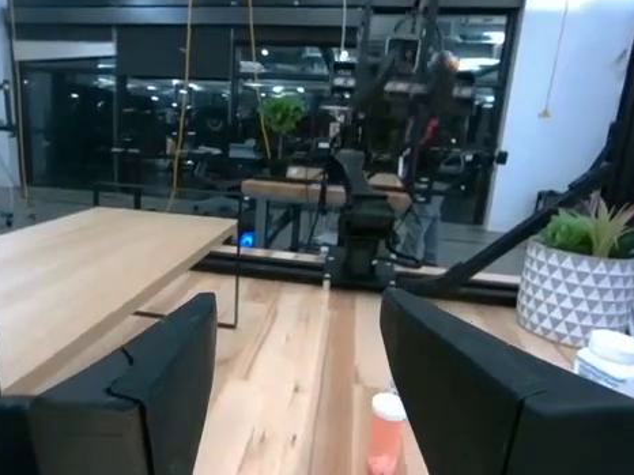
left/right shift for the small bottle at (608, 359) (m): right: 0.319
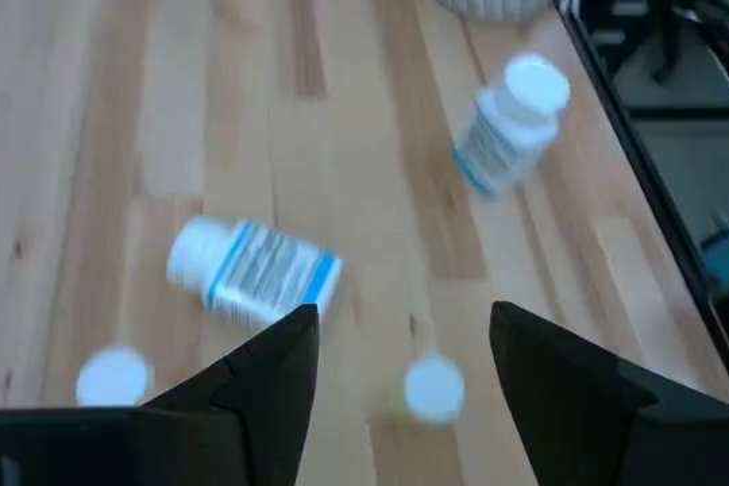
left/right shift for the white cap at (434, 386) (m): right: 0.019
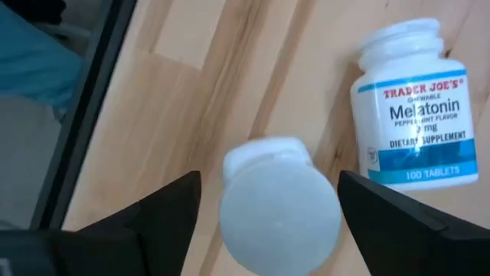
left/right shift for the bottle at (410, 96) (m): right: 0.066
